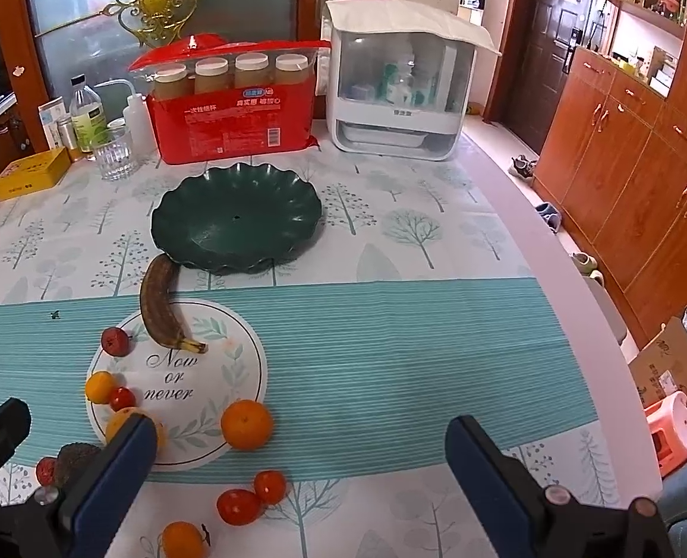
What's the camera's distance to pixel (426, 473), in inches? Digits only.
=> 12
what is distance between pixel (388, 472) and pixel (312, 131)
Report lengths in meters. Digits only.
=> 0.66
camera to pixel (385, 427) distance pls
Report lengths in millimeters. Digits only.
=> 328
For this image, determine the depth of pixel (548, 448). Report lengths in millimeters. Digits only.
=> 321
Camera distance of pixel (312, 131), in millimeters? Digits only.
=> 727
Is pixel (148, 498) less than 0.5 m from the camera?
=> yes
